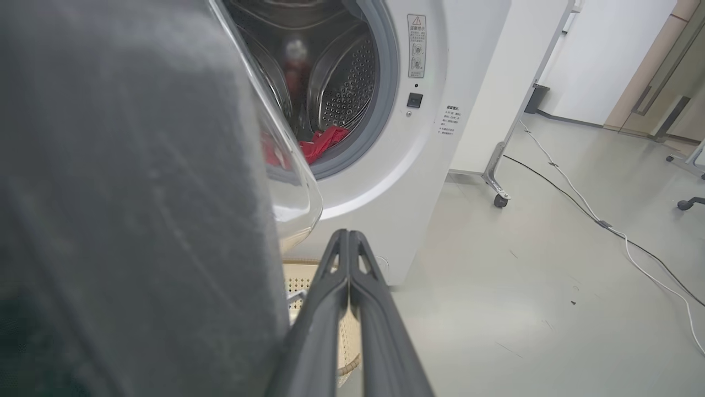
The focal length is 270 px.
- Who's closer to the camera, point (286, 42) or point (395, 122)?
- point (395, 122)
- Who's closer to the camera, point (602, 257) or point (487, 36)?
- point (487, 36)
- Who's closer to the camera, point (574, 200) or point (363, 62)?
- point (363, 62)
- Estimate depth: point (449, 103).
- about 16.1 in
